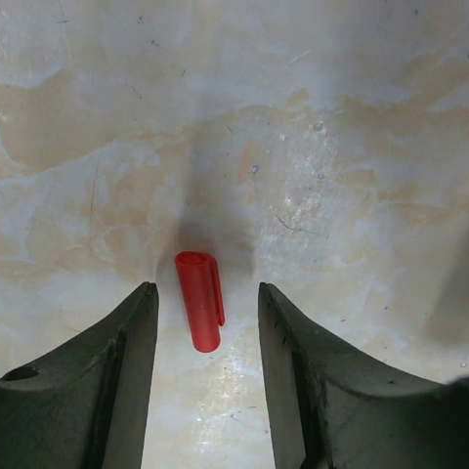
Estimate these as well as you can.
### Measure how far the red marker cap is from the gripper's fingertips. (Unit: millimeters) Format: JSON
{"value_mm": 8}

